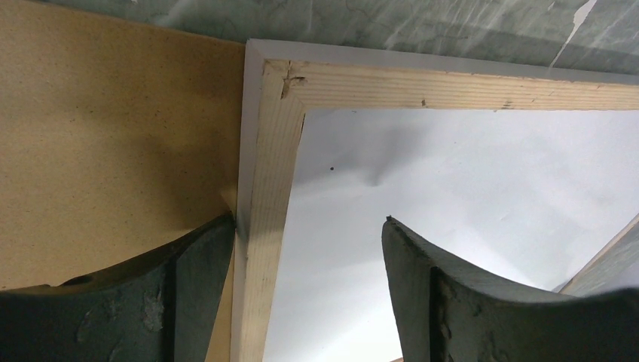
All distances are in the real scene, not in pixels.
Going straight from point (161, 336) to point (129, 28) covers 87 millimeters.
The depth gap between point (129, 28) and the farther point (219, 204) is 51 millimeters.
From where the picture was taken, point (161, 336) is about 83 millimeters away.
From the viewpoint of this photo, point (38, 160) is 107 millimeters away.
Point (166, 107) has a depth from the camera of 112 millimeters.
